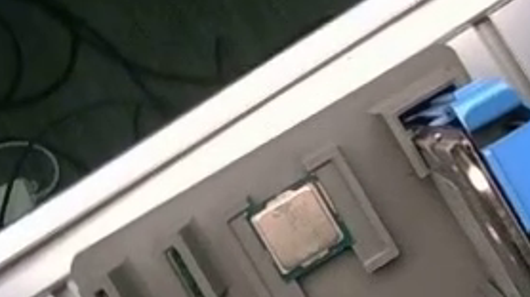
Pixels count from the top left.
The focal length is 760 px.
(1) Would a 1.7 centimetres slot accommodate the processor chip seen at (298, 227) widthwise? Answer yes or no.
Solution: No
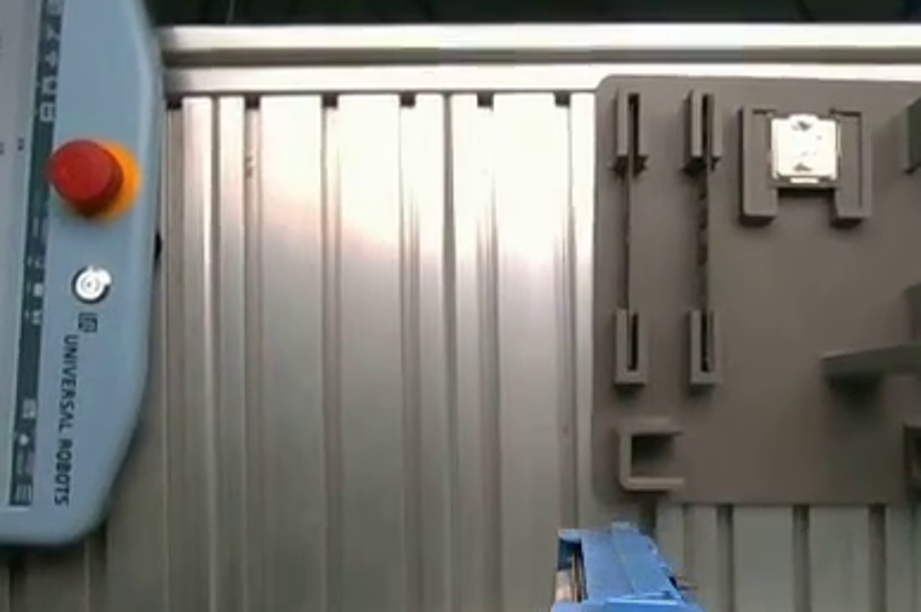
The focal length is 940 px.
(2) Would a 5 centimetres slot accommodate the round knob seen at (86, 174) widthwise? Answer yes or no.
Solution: Yes
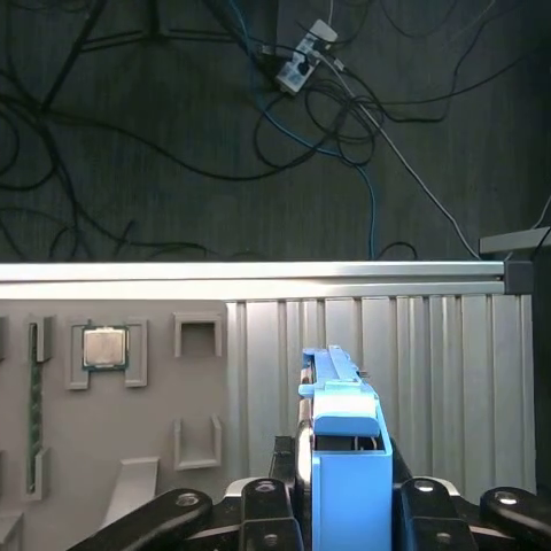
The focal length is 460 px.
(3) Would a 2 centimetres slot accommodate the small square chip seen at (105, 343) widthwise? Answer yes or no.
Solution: No
